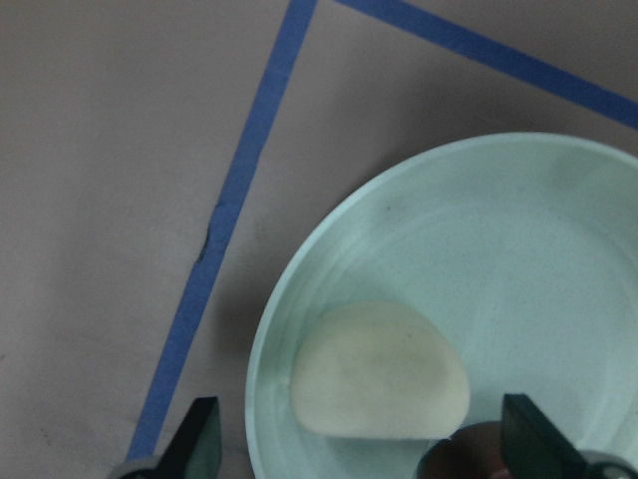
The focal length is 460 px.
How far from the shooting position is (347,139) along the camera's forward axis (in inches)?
7.20

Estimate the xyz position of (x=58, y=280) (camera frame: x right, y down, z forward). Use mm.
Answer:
(-107, 17, 185)

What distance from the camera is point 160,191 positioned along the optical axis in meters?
0.183

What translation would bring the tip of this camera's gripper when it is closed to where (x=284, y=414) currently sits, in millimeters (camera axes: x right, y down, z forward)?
(-27, 12, 23)

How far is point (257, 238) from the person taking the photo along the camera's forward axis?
18.6 centimetres

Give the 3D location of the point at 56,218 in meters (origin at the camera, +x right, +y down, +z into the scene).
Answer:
(-0.106, -0.008, 0.182)

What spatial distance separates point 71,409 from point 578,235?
22.3 cm

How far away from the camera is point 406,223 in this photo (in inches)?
7.19

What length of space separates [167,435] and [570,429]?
17.5cm

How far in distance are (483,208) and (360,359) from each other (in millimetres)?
80

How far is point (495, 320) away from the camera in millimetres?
193

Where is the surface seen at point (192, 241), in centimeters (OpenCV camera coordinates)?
(-5.2, 0.1, 18.5)

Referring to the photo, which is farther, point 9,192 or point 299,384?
point 9,192

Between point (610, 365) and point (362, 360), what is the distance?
12.0cm

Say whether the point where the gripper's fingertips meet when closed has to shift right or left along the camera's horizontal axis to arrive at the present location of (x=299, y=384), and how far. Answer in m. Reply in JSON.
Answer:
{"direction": "left", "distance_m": 0.020}

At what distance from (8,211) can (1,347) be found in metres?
0.056

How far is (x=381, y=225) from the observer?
0.590 ft

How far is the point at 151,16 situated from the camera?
6.87 inches

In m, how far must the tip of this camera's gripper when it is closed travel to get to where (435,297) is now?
0.057

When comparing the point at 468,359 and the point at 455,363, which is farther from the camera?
the point at 468,359

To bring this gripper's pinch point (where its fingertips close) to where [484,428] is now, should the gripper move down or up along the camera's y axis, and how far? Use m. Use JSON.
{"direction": "down", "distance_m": 0.019}

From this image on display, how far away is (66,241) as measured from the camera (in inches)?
7.22

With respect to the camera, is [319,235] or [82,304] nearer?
[319,235]

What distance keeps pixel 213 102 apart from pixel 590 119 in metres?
0.152

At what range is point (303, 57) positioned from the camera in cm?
17.9
